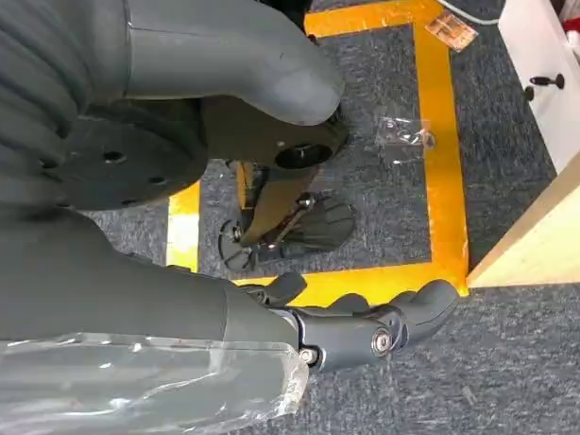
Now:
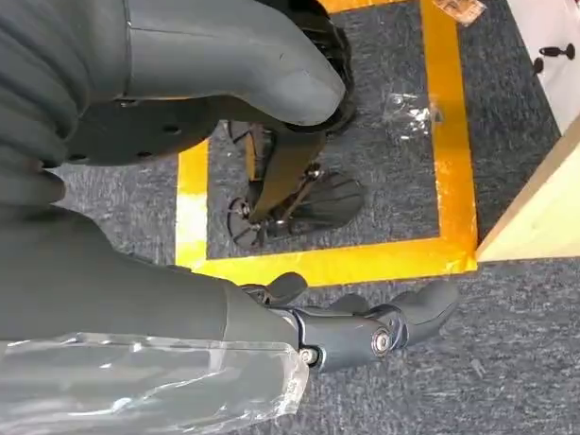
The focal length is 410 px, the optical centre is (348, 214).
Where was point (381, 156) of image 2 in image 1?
[373, 180]
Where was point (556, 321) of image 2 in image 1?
[547, 348]
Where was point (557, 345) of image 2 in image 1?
[548, 373]
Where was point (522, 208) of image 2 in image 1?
[511, 246]
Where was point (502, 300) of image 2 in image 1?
[492, 326]
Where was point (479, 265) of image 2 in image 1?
[470, 291]
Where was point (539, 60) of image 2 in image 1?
[530, 89]
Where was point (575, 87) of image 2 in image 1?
[564, 114]
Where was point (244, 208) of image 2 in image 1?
[235, 232]
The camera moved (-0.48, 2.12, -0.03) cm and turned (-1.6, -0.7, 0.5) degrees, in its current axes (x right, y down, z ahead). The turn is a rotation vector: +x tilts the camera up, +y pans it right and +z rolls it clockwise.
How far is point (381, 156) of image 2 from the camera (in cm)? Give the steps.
Same point in image 1: (373, 180)
Lens distortion: small
Corrected for the turn = (373, 180) rotated by (1.6, 0.7, -0.5) degrees = (378, 168)
Parallax in y = 168 - 156 = 12 px
Pixels from centre = 168 - 214 = -46 px
Depth = (focal length * move down - pixels from centre * move ahead) / parallax = (410 * 2.12 - (-46) * (-0.03)) / 12 = (869.2 - 1.38) / 12 = 867.82 / 12 = 72.3 cm
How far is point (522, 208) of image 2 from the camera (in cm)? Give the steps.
Same point in image 1: (511, 246)
Lens distortion: small
Corrected for the turn = (511, 246) rotated by (1.6, 0.7, -0.5) degrees = (517, 233)
Parallax in y = 233 - 208 = 25 px
Pixels from centre = 233 - 214 = 19 px
Depth = (focal length * move down - pixels from centre * move ahead) / parallax = (410 * 2.12 - 19 * (-0.03)) / 25 = (869.2 - (-0.57)) / 25 = 869.77 / 25 = 34.8 cm
